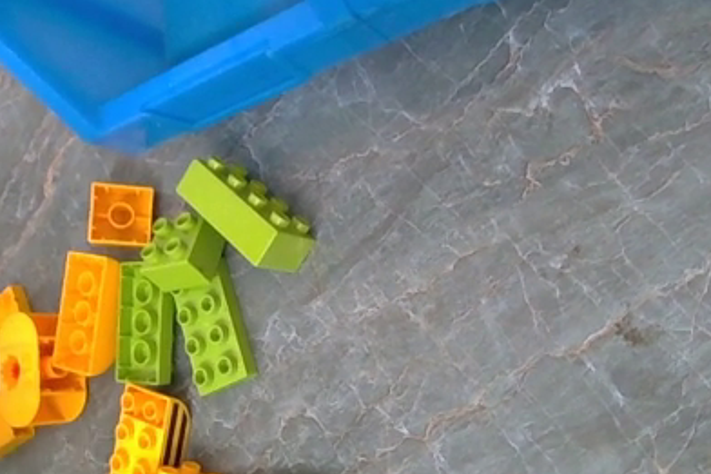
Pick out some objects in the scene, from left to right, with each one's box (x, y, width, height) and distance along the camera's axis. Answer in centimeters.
- yellow toy brick: [53, 251, 67, 127]; 38.1 cm
- orange toy brick: [89, 182, 65, 65]; 38.5 cm
- green toy brick: [116, 262, 58, 125]; 38.0 cm
- green toy brick: [140, 212, 83, 80]; 33.8 cm
- green toy brick: [172, 258, 84, 138]; 34.9 cm
- green toy brick: [178, 158, 136, 114]; 31.9 cm

